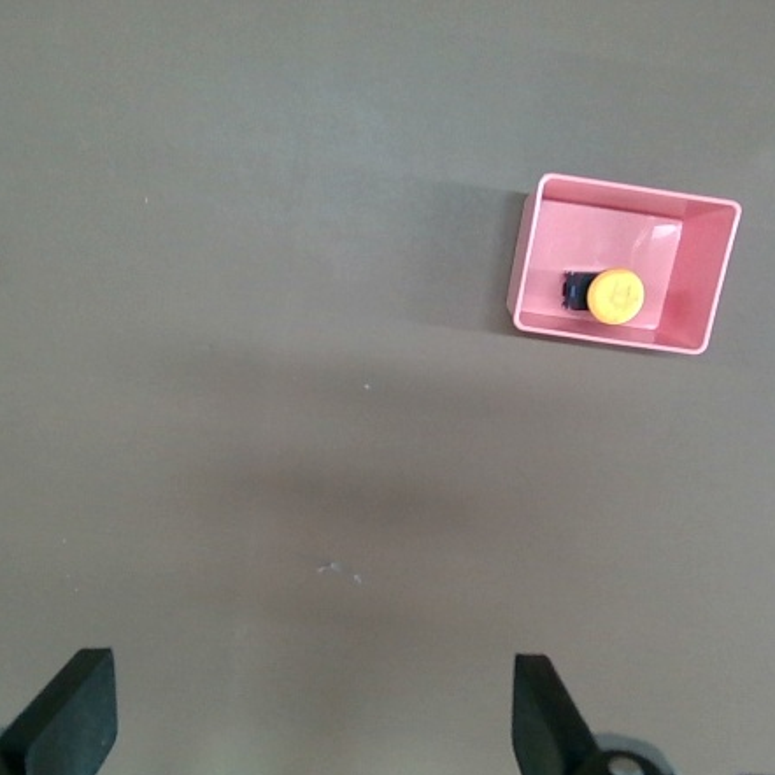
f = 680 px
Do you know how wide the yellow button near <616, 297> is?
Just about 4.0 cm.
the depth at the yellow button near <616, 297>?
The yellow button near <616, 297> sits about 47.0 cm away.
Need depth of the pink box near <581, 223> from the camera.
Depth: 53.7 cm.
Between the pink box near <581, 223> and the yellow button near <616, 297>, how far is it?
The distance is about 9.8 cm.
